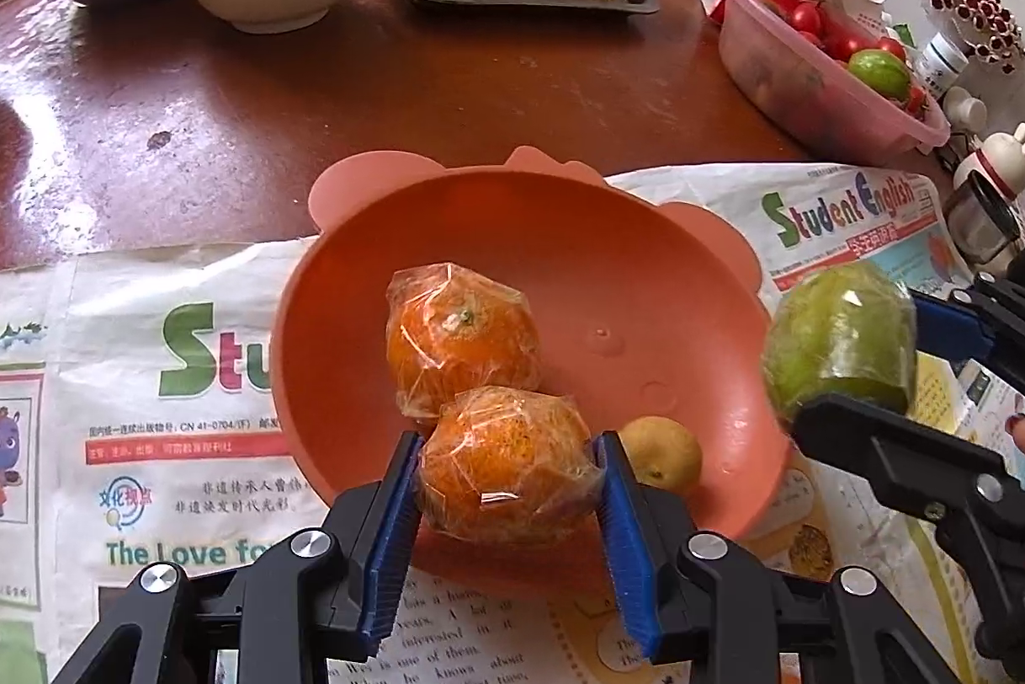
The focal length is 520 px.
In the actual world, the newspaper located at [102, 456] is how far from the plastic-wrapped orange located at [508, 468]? Approx. 12.1 cm.
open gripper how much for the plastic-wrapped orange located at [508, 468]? Approx. 3.7 cm.
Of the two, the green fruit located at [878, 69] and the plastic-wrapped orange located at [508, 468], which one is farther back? The green fruit.
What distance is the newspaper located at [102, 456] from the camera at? Approx. 11.5 cm.
